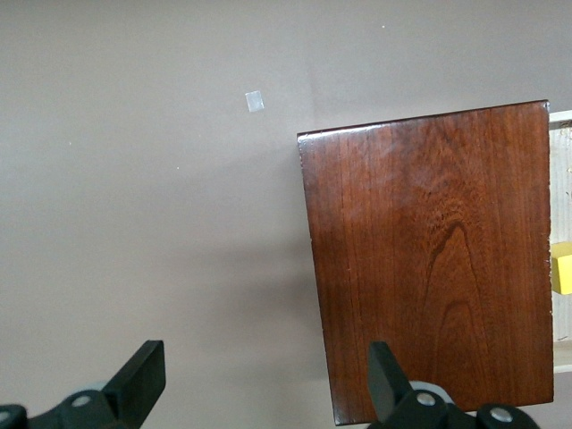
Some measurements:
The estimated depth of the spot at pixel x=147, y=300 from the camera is 23.9 in.
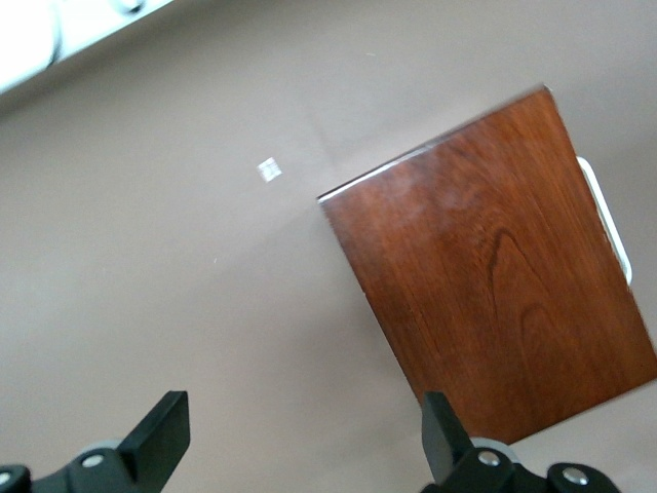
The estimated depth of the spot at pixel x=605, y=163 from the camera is 23.8 in.
